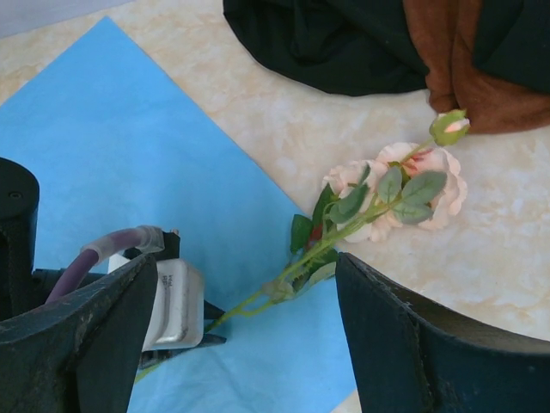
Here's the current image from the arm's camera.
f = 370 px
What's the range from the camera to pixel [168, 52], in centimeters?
46.2 centimeters

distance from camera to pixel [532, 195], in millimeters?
332 millimeters

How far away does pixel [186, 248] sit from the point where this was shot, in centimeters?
37.3 centimeters

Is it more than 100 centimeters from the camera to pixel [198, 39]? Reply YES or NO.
NO

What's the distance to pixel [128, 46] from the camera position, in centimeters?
47.7 centimeters

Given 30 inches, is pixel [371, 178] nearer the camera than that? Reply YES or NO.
YES

